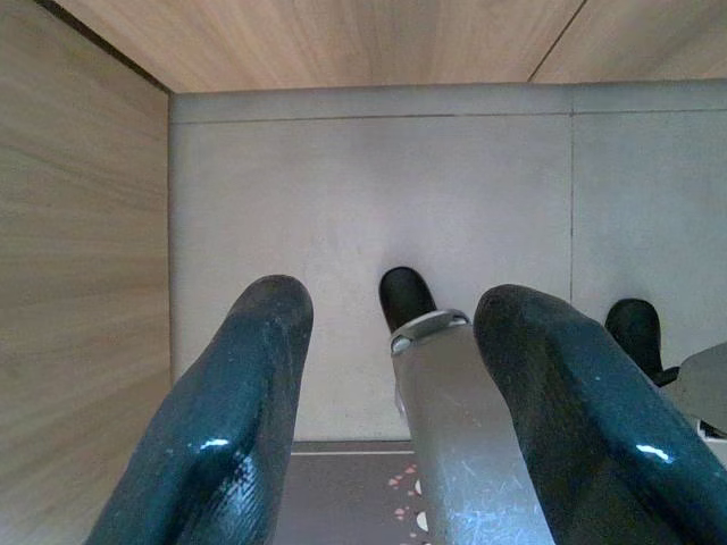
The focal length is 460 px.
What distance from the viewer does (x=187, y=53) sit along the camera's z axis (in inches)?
19.91

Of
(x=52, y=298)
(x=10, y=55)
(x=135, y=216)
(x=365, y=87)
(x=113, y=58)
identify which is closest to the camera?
(x=10, y=55)

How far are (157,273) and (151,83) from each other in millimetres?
248

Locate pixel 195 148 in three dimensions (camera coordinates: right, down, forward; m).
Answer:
(-0.246, -0.176, 0.659)

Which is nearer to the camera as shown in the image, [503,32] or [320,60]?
[503,32]

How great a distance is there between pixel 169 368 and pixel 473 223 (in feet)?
1.577

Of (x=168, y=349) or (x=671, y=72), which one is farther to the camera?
(x=168, y=349)

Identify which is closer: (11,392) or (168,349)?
(11,392)

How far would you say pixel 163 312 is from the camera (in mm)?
642

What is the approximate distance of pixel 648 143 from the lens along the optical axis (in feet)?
2.069

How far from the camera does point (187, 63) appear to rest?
52.8 cm

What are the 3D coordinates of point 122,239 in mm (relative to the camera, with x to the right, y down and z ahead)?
(-293, -38, 548)

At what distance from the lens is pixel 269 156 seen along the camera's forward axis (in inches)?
25.77

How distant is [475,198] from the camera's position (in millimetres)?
645

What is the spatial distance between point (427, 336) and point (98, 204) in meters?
0.406

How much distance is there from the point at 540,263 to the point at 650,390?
61.7 cm

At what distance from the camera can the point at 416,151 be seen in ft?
2.116

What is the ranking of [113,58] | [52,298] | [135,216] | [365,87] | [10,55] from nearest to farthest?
1. [10,55]
2. [52,298]
3. [113,58]
4. [135,216]
5. [365,87]

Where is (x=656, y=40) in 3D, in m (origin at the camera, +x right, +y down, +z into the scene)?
(0.301, -0.240, 0.477)

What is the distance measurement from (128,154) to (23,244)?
19.1 centimetres

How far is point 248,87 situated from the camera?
1.995ft

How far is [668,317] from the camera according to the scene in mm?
636

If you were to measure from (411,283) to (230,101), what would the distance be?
0.363 metres
